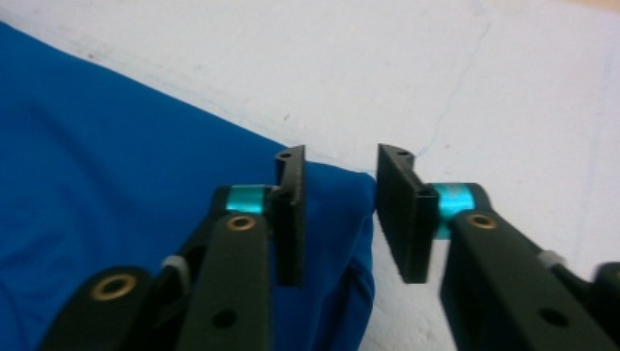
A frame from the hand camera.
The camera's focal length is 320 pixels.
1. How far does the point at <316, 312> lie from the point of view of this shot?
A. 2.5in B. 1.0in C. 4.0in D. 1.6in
C
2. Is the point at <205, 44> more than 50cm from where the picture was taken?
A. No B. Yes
A
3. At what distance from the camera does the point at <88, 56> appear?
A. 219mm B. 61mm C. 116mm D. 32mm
A
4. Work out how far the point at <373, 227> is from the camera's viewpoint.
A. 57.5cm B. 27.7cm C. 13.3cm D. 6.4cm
C
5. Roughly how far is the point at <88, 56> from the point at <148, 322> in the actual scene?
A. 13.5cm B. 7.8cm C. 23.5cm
C
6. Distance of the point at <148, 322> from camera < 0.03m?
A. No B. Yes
A
